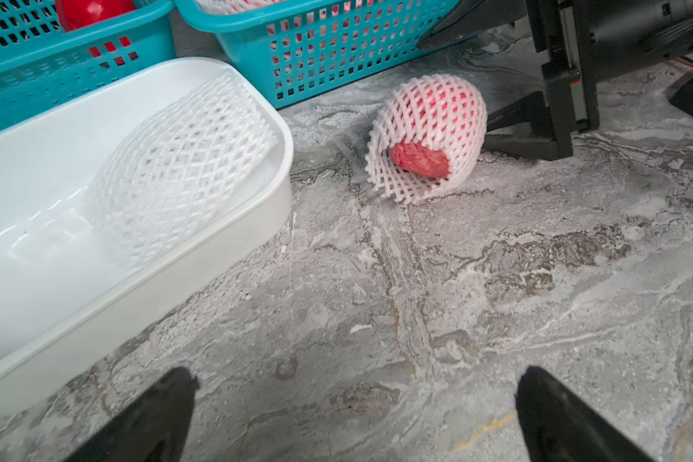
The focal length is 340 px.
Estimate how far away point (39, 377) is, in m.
0.174
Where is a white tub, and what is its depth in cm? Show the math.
Position in the image: (9, 302)
Edges: (17, 125), (116, 347)
Apparent span = sqrt((116 - 17)^2 + (347 - 125)^2) = 243 px
True span ≈ 16.5 cm
Distance from the camera = focal length * true span / apparent span = 340 * 16.5 / 243 = 23.1 cm
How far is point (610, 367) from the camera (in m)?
0.207
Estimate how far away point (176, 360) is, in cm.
21.2
